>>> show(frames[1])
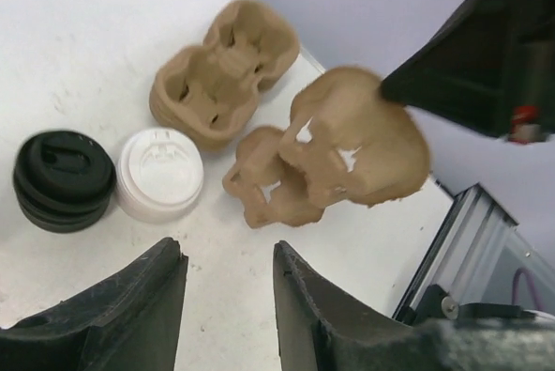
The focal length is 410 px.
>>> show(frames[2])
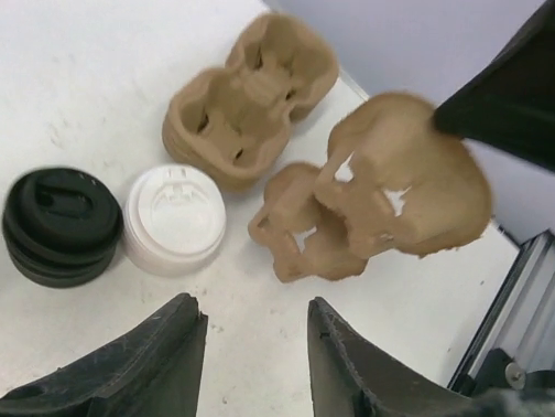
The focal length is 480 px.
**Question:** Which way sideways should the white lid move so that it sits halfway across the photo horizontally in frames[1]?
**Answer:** right

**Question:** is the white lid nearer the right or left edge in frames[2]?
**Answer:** left

